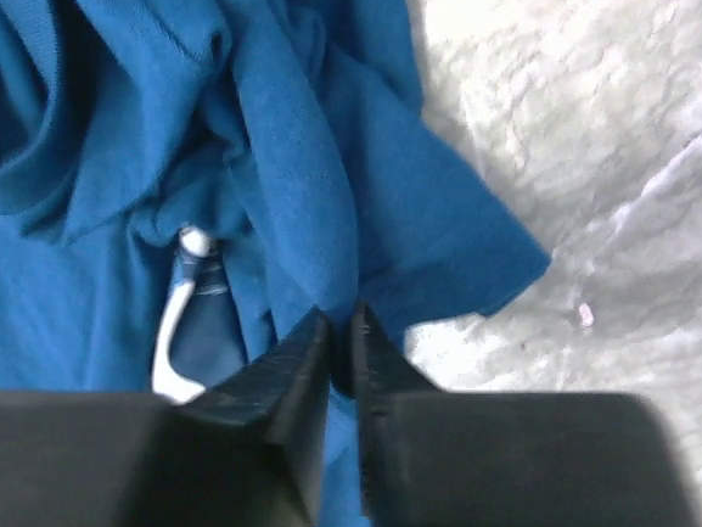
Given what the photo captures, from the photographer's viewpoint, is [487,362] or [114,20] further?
[487,362]

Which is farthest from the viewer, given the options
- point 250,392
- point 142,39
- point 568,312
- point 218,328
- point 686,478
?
point 218,328

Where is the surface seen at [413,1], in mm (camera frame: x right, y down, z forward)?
(17, -73, 131)

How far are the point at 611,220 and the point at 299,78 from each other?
0.305 feet

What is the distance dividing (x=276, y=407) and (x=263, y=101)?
0.07 m

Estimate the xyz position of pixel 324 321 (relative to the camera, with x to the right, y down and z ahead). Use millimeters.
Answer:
(-7, 16, 131)

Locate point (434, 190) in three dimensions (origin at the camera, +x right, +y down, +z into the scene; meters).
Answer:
(0.023, -0.020, 0.130)

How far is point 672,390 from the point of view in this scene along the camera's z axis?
0.465 ft

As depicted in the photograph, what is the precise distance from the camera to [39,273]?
193 millimetres

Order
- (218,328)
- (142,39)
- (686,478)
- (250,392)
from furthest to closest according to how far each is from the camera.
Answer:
(218,328) > (142,39) > (250,392) > (686,478)

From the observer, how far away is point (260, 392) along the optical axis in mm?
81

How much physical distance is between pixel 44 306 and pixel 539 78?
0.665 feet

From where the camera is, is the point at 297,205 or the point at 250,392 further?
the point at 297,205

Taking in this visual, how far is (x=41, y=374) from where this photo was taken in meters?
0.21

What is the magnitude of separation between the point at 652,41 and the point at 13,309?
0.803 ft

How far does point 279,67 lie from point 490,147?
0.06 meters

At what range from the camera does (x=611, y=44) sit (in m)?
0.12

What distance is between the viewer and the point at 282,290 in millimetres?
150

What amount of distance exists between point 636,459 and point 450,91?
12.2 cm

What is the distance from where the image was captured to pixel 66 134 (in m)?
0.13

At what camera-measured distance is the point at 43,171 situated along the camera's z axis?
0.440 ft

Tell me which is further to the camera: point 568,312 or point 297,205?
point 568,312

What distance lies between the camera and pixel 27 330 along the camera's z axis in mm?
205
